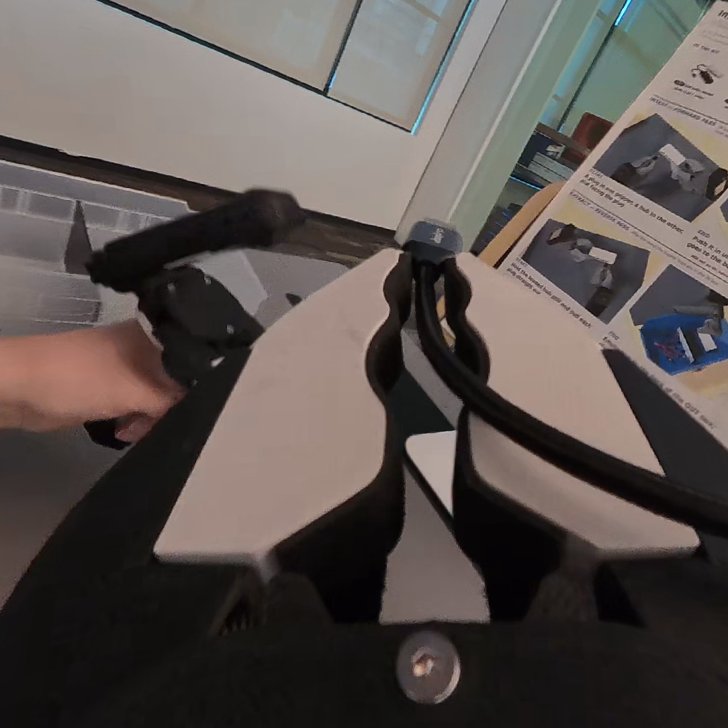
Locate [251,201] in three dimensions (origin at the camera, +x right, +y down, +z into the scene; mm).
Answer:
(-60, -93, 304)

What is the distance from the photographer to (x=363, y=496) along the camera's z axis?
0.243ft

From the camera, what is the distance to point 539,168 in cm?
355.7

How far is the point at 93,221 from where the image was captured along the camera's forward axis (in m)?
0.64

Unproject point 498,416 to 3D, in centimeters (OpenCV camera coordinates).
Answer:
(2.1, 0.7, 8.0)

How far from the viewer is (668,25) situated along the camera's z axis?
12.959 feet

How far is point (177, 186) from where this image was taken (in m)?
3.02

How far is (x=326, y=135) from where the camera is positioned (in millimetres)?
3208

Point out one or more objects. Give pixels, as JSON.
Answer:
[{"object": "black cable", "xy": [594, 462]}]

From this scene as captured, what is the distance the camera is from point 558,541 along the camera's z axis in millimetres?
66

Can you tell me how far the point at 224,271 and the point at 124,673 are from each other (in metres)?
0.60

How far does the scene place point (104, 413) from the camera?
1.088 feet
